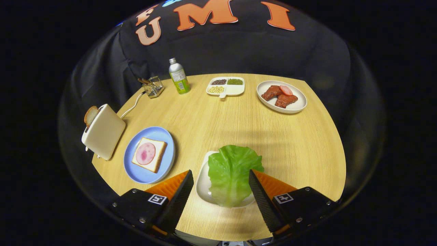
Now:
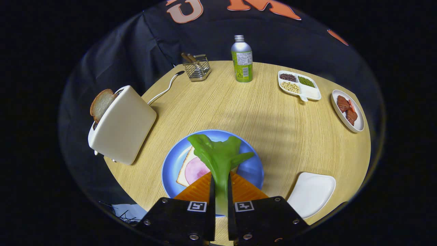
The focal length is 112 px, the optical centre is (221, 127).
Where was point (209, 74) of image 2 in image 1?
[162, 91]
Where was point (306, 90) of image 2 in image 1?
[231, 88]
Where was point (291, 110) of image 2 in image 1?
[211, 107]
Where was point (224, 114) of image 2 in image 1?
[163, 118]
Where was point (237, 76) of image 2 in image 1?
[177, 90]
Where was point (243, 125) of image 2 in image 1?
[173, 123]
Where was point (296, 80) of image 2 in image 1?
[225, 83]
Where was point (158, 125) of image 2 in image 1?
[126, 131]
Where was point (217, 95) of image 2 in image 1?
[162, 106]
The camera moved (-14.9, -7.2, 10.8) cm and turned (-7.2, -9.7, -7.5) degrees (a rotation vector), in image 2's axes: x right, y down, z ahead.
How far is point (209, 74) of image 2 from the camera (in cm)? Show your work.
Match in image 1: (162, 91)
Lens distortion: too large to triangulate
Estimated depth ≈ 44.2 cm
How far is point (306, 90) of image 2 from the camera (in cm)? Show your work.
Match in image 1: (231, 88)
Lens distortion: too large to triangulate
Estimated depth ≈ 27.0 cm
